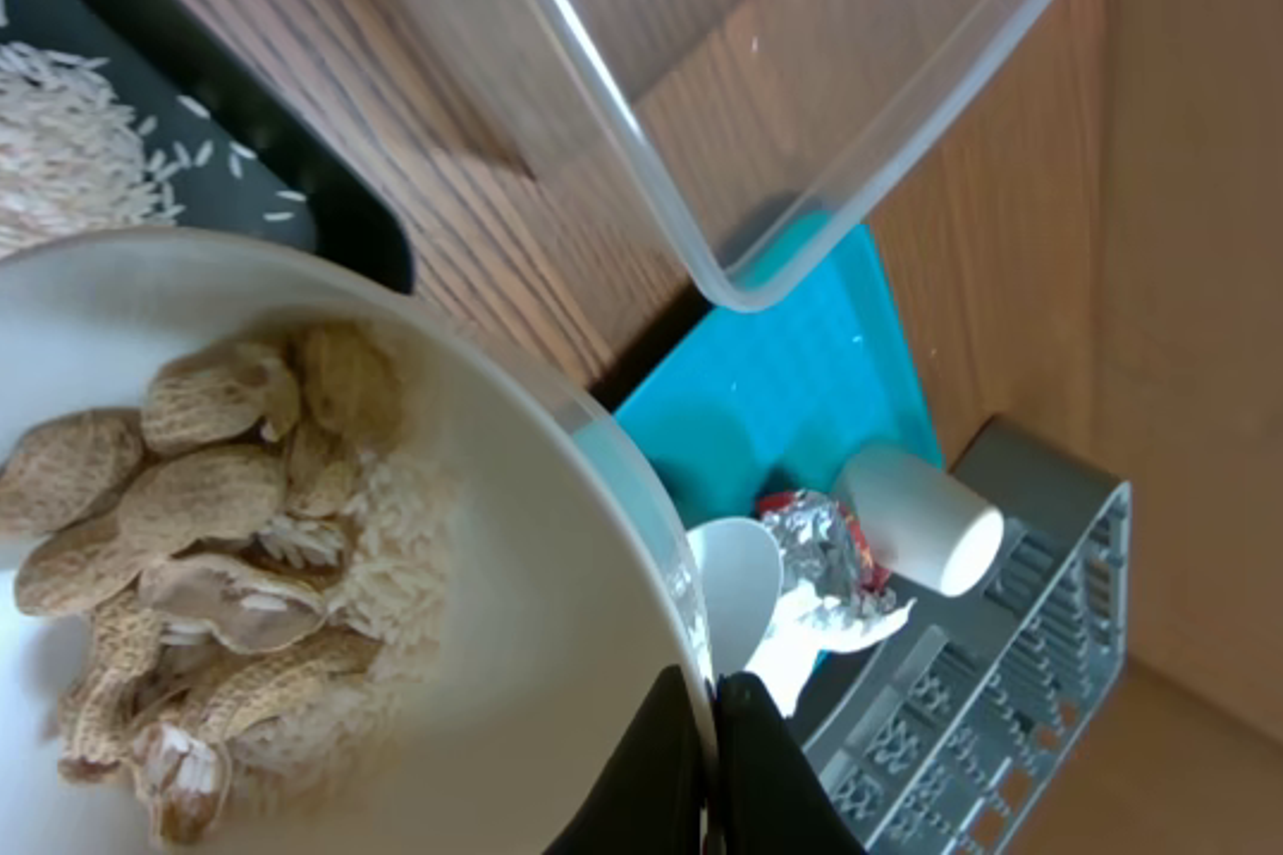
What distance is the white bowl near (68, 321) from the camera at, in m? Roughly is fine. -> 0.10 metres
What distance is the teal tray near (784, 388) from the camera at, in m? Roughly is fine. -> 0.39 metres
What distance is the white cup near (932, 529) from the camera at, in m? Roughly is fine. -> 0.43 metres
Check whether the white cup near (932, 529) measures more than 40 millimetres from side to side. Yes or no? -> yes
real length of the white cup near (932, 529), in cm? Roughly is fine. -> 10 centimetres
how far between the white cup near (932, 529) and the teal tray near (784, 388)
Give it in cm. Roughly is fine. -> 12 centimetres
